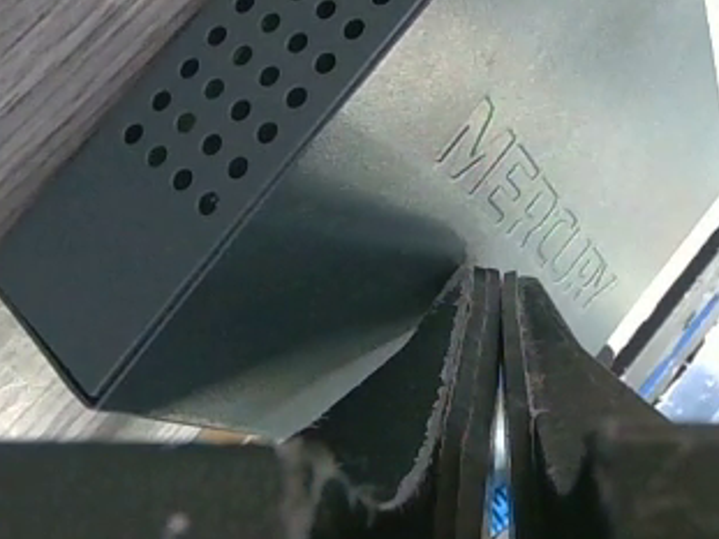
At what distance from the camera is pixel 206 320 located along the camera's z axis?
0.346ft

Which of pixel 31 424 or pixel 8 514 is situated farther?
pixel 31 424

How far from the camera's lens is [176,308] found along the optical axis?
10.0 cm

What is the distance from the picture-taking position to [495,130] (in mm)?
124

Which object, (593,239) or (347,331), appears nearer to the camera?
(347,331)

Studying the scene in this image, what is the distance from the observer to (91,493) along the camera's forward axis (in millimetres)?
36

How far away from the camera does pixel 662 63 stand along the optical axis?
148mm

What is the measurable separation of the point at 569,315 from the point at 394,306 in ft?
0.224

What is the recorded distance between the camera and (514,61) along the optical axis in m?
0.116

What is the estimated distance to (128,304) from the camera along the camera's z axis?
0.102 m

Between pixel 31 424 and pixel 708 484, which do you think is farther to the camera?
pixel 31 424

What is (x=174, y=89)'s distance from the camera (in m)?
0.106

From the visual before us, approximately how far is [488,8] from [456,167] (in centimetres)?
2.5

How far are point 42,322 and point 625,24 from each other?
8.8 centimetres

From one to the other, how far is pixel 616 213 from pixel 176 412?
0.099 metres

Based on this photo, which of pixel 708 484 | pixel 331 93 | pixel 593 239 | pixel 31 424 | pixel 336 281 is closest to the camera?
pixel 708 484

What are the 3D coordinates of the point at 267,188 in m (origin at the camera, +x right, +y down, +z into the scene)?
(-0.009, -0.009, 0.098)

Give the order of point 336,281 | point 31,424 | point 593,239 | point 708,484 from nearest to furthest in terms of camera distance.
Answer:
point 708,484, point 336,281, point 31,424, point 593,239

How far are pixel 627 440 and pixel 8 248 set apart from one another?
91 mm

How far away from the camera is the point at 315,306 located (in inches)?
4.68

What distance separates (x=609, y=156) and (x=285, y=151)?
0.253 feet

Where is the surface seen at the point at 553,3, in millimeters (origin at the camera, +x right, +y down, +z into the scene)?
(25, -35, 114)

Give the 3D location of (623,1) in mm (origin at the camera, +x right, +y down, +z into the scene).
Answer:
(38, -39, 126)
